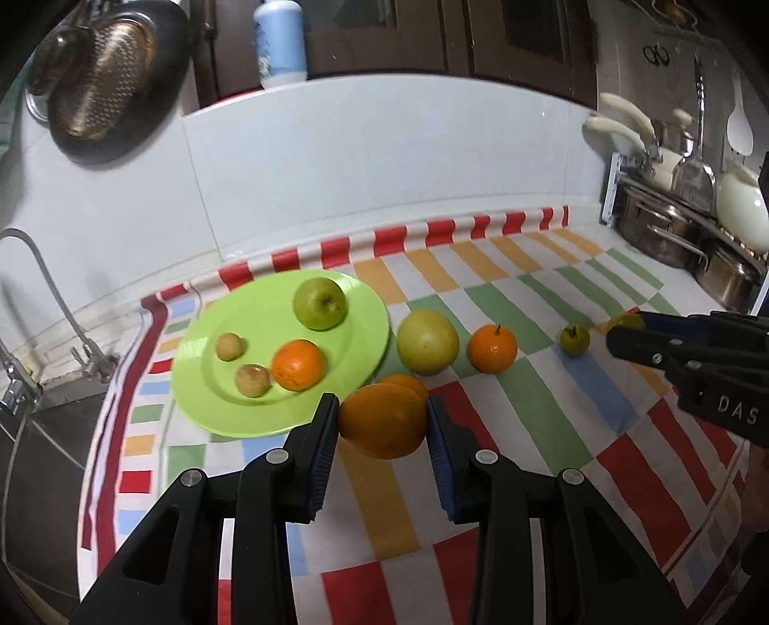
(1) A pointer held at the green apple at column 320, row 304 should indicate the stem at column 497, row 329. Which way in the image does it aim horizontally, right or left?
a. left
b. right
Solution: b. right
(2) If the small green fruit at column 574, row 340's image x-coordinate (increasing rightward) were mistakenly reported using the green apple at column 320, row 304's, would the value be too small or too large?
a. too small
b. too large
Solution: a. too small
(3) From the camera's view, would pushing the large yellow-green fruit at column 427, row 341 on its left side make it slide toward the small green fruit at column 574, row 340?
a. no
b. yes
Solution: b. yes
